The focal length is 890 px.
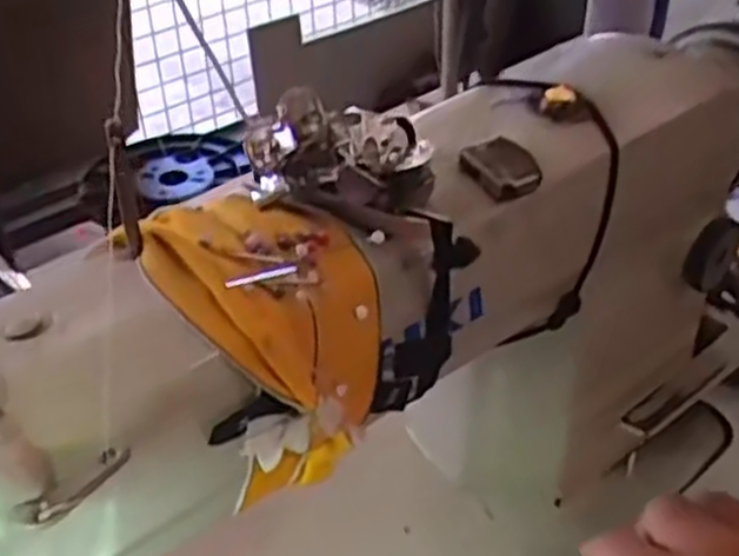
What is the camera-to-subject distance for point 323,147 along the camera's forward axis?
0.311m

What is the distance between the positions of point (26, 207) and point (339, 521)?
1.472 m

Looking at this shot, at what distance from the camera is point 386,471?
19.55 inches

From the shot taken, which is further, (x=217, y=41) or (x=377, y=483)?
(x=217, y=41)

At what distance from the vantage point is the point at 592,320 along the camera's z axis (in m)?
0.454

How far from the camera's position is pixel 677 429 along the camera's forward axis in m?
0.516

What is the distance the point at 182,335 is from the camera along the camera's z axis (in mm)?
257

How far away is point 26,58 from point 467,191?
1.675m

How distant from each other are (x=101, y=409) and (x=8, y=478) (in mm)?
28

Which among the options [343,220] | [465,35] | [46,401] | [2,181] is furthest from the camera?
[2,181]

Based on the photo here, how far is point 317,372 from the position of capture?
27.9 cm

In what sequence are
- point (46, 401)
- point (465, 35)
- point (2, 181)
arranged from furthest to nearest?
point (2, 181) → point (465, 35) → point (46, 401)

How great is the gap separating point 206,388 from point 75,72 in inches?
68.39

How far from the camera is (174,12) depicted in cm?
185.4

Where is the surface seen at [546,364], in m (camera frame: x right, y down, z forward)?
(0.092, 0.045, 0.465)

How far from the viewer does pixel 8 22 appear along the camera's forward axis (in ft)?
5.740

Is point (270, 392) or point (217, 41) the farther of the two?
point (217, 41)

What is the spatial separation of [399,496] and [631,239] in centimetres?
18.2

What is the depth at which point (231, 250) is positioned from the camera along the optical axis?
285 millimetres

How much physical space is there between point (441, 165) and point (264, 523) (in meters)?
0.236

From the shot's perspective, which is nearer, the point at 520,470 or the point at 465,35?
the point at 520,470

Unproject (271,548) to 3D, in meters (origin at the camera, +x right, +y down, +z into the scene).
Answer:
(-0.051, 0.140, 0.462)

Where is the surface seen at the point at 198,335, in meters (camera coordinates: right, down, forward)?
(-0.050, 0.017, 0.259)
